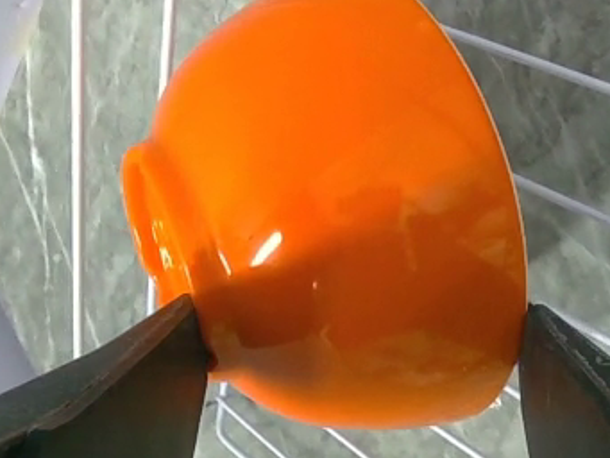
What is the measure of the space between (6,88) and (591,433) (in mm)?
406

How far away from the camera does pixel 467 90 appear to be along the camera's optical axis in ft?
0.419

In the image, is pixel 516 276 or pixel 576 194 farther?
pixel 576 194

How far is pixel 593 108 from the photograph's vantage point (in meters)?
0.183

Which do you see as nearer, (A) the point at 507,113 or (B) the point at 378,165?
(B) the point at 378,165

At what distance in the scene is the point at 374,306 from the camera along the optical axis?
127 mm

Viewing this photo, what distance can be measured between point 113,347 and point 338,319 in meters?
0.038

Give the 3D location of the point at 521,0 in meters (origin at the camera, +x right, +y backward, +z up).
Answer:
(0.061, -0.190, 0.064)

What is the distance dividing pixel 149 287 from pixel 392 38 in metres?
0.259

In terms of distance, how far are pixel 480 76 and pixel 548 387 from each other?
11.7 centimetres

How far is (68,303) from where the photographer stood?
0.433m

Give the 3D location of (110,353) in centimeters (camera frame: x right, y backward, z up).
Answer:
(-3.0, -11.5, -2.0)

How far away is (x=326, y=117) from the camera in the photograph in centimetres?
12.9

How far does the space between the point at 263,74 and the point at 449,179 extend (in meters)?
0.041

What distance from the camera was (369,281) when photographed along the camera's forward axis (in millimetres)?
126

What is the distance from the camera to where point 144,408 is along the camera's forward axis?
11.1 cm

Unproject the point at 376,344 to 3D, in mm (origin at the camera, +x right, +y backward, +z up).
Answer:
(13, -130, -21)

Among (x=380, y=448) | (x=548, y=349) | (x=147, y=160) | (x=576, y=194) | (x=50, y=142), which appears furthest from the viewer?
(x=50, y=142)

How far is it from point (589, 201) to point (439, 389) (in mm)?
86

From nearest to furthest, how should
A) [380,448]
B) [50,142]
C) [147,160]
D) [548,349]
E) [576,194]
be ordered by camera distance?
[548,349] < [147,160] < [576,194] < [380,448] < [50,142]

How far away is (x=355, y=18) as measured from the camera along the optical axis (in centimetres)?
13.6

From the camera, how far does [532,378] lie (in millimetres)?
128

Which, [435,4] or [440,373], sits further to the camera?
[435,4]
